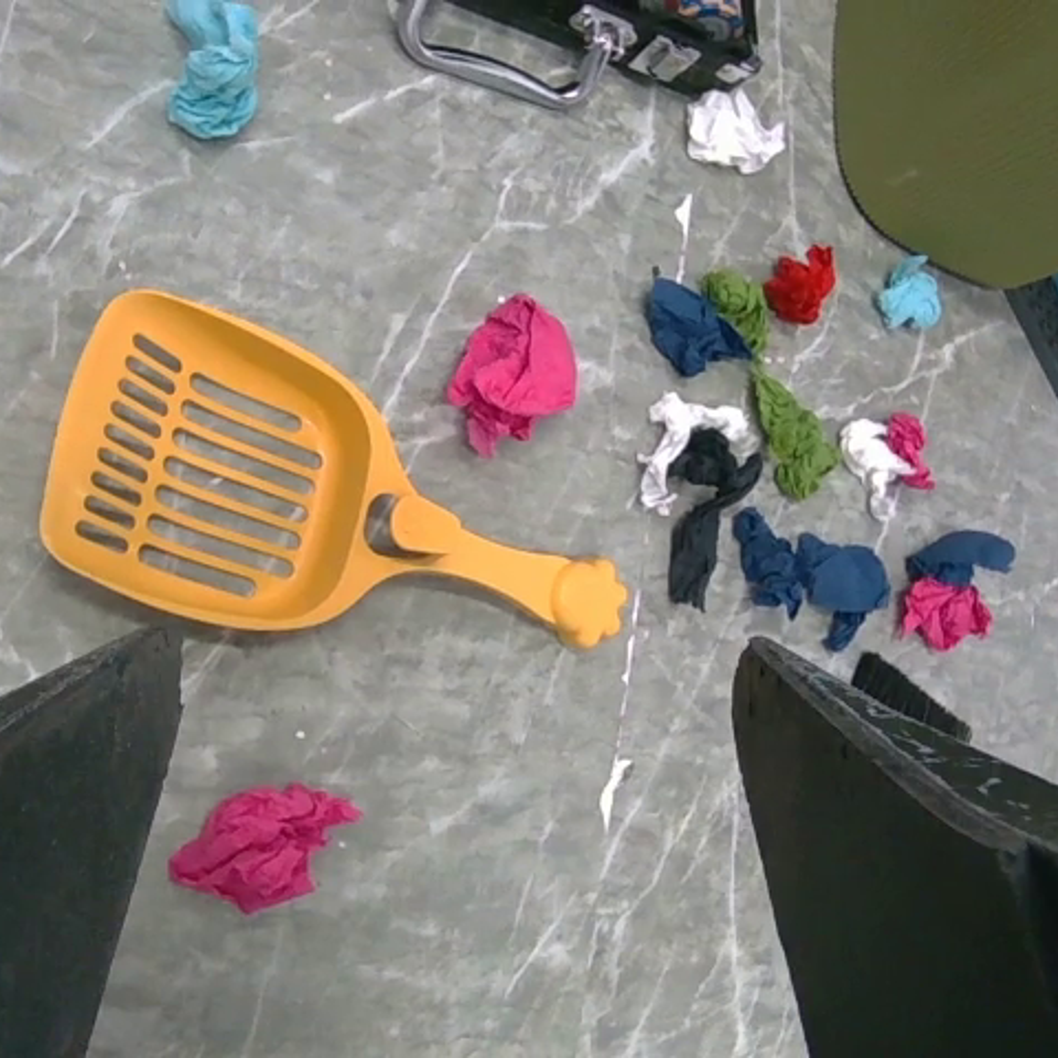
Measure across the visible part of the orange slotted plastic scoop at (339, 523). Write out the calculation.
True span ≈ 23.1 cm
Endpoints: (65, 406), (604, 637)
Span in the image = √((604 - 65)² + (637 - 406)²) = 586 px
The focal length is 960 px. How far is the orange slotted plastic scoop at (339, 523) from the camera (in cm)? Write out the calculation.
Distance = focal length × true span / span in the image = 960 × 23.1 / 586 = 37.8 cm
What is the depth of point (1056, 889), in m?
0.063
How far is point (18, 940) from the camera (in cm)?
9.9
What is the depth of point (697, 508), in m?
0.460
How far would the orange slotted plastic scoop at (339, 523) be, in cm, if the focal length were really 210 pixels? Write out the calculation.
Distance = focal length × true span / span in the image = 210 × 23.1 / 586 = 8.3 cm
